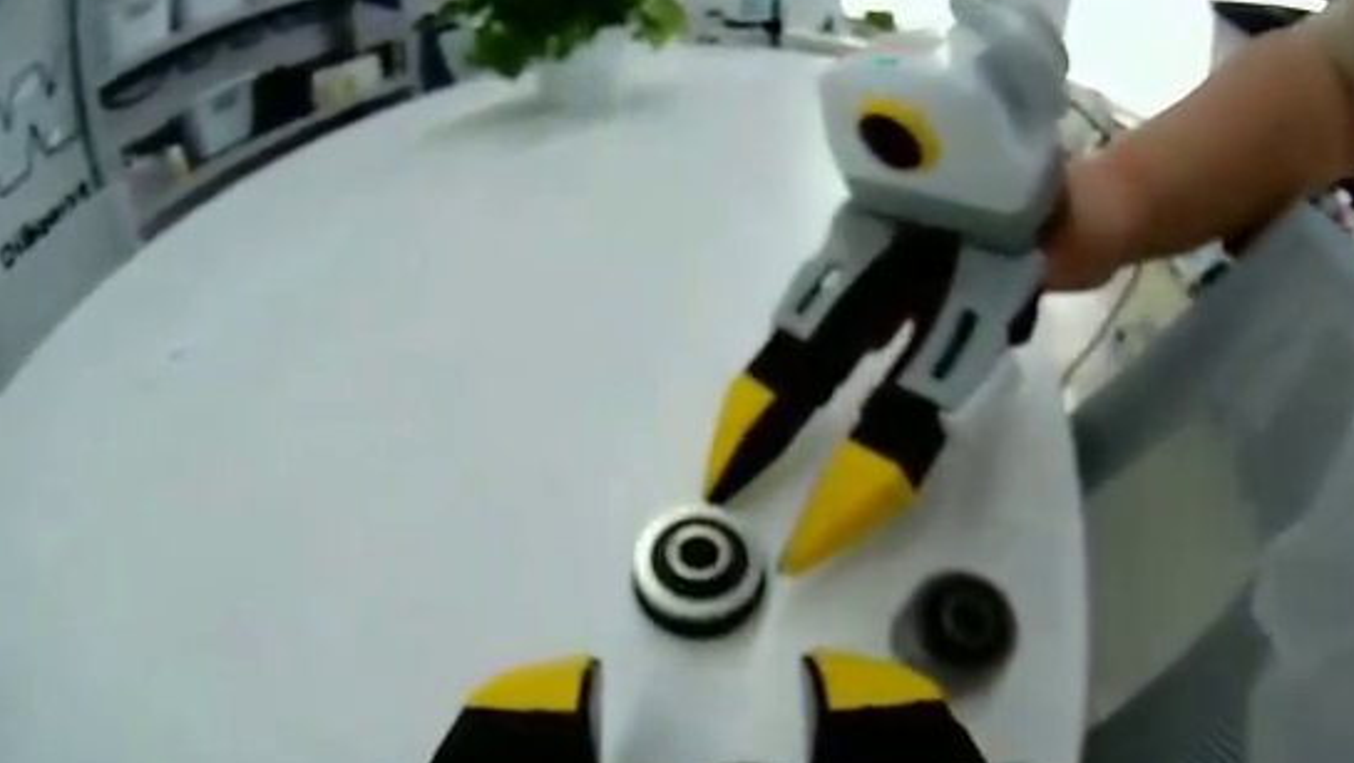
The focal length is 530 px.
Question: Do you know how wide the small round metal wheel at 699,565 is? (in m)
Answer: The small round metal wheel at 699,565: about 0.041 meters.

Question: Which lies at the greater depth: the potted plant at 560,6 or the small round metal wheel at 699,565?
Answer: Looks like the potted plant.

